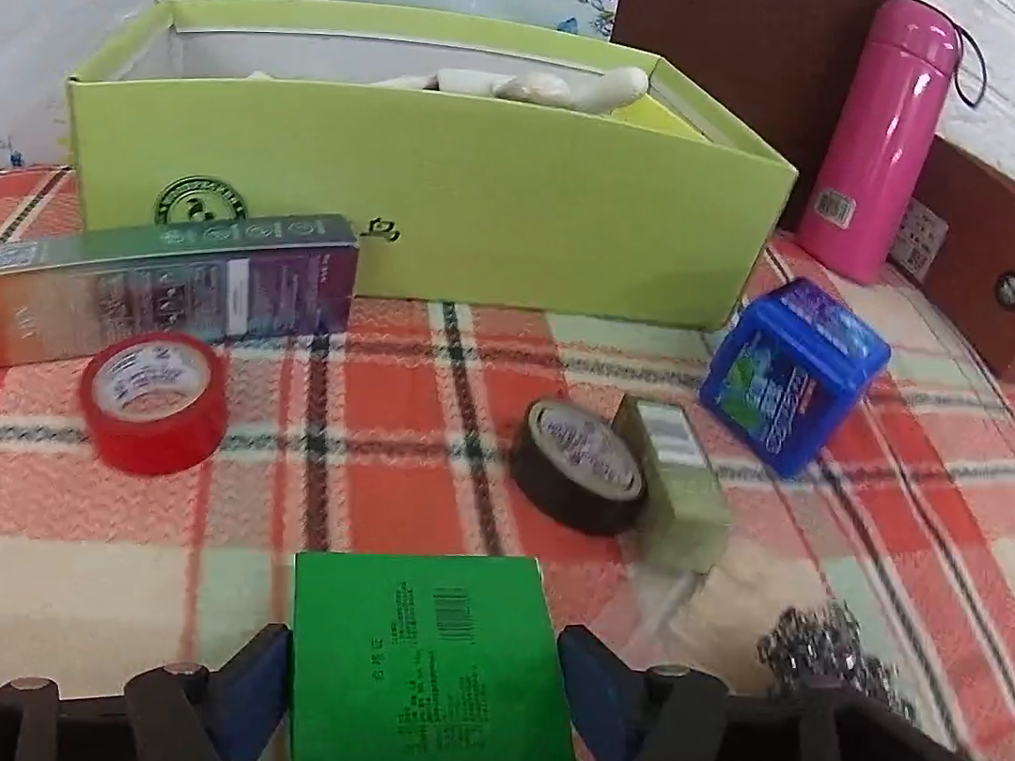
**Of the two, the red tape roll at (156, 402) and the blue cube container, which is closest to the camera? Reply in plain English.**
Depth-wise, of the red tape roll at (156, 402) and the blue cube container, the nearer is the red tape roll.

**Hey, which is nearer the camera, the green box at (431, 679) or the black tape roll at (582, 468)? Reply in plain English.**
For the green box at (431, 679) versus the black tape roll at (582, 468), closer to the camera is the green box.

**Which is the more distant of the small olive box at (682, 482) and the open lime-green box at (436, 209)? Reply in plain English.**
For the small olive box at (682, 482) versus the open lime-green box at (436, 209), the deeper object is the open lime-green box.

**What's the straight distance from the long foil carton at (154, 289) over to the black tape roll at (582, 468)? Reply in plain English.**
The long foil carton and the black tape roll at (582, 468) are 15.0 centimeters apart.

